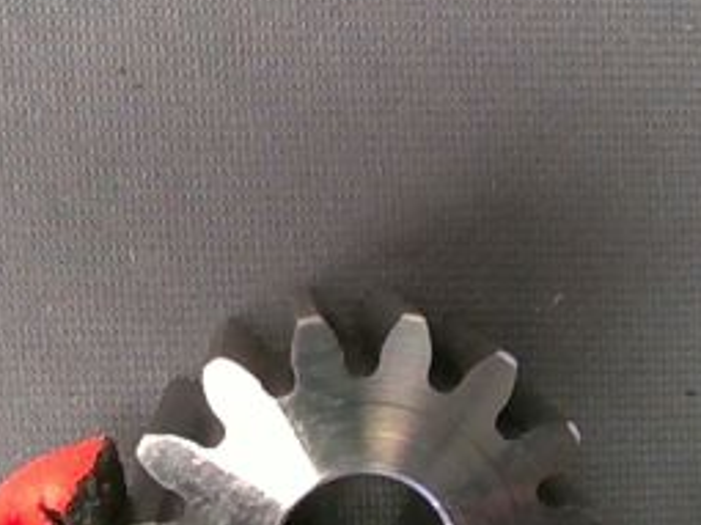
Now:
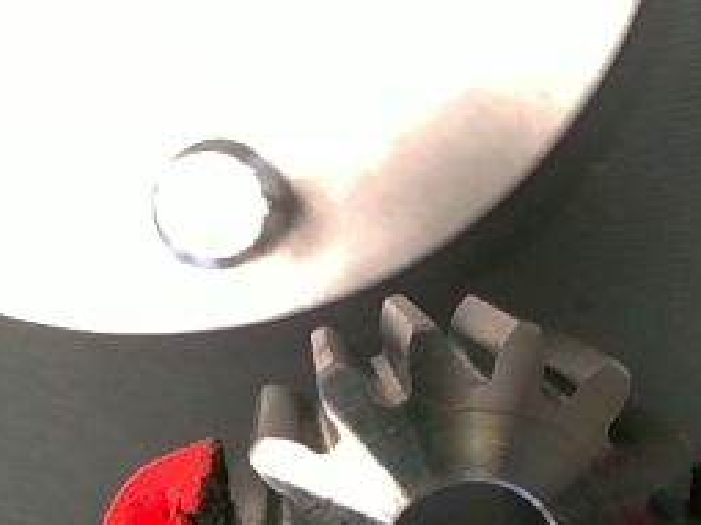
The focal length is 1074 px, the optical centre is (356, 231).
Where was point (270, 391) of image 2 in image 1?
on the gripper
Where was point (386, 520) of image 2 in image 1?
moved
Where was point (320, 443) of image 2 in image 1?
on the gripper
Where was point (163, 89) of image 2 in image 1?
out of view
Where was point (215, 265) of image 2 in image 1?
out of view
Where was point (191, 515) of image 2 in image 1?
on the gripper
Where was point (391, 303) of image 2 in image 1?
on the gripper
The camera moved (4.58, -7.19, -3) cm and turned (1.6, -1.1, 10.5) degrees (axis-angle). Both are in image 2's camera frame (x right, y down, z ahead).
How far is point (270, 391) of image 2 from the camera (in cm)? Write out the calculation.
In image 1: it moves with the camera, so can't triangulate
Estimated depth ≈ 10.8 cm
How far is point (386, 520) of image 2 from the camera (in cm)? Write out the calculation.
In image 1: it moved, so can't triangulate
Estimated depth ≈ 8.5 cm
